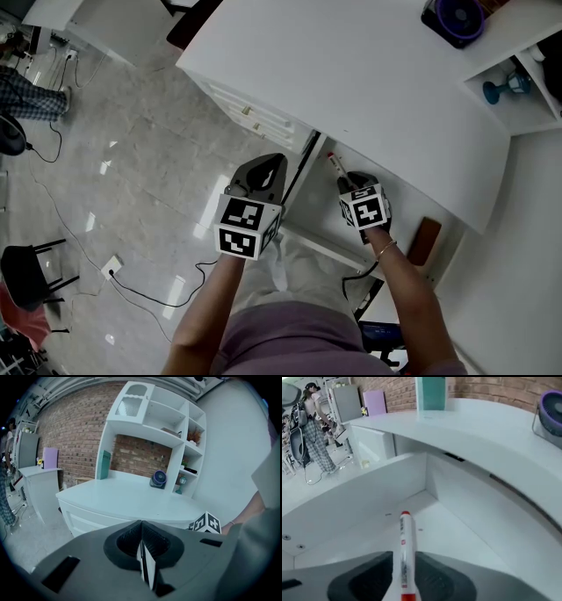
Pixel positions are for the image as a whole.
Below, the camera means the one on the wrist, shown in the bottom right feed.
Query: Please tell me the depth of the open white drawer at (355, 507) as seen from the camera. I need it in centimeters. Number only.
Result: 12.9
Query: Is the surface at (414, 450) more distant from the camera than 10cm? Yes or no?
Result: Yes.
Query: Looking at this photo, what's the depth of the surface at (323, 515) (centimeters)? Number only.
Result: 10.0
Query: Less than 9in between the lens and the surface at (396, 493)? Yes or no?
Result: Yes.
